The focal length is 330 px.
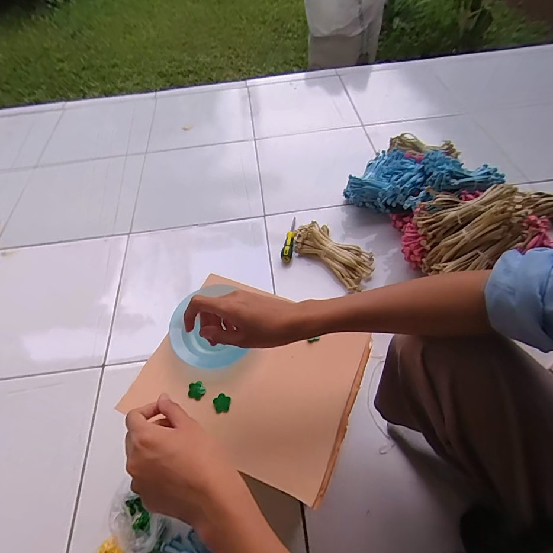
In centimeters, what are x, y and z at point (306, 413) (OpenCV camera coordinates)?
(3.9, 17.8, 42.9)

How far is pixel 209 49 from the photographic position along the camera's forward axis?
2.187 m

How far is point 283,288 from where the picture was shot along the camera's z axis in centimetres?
82.5

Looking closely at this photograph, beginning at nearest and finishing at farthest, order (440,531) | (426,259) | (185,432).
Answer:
(185,432)
(440,531)
(426,259)

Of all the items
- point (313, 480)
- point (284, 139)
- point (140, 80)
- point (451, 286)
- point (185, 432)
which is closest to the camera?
point (185, 432)

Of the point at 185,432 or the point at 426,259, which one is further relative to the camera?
the point at 426,259

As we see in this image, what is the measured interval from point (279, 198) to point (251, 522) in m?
1.254

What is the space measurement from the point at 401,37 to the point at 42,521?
7.895ft

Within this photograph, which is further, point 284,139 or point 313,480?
point 284,139

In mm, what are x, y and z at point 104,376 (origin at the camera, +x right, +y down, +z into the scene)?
(-368, 215, 706)

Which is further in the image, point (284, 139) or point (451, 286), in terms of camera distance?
point (284, 139)

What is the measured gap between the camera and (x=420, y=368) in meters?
0.364

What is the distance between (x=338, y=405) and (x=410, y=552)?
31.9 centimetres

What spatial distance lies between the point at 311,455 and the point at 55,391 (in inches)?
22.55

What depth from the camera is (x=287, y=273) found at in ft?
2.754

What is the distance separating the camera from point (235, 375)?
1.483 feet

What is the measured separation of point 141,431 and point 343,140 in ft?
3.529

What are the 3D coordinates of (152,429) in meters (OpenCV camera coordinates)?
(-0.105, 0.130, 0.280)

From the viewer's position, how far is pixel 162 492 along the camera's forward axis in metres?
0.260

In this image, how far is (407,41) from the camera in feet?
6.108

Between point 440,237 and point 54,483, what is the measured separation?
891 mm

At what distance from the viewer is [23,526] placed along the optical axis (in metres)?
0.572

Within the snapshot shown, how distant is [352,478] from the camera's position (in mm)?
588
